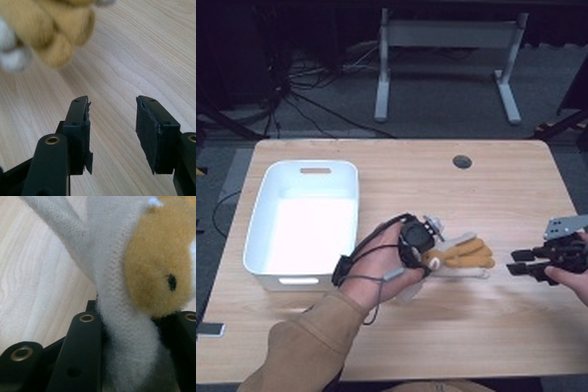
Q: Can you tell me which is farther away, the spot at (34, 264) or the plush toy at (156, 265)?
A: The spot at (34, 264).
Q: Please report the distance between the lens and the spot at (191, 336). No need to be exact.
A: 6 cm.
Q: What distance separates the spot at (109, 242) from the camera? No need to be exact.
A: 7 cm.
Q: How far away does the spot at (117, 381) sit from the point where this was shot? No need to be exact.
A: 7 cm.
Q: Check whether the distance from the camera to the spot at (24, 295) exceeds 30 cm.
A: No.
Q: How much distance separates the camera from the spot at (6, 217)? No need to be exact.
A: 21 cm.
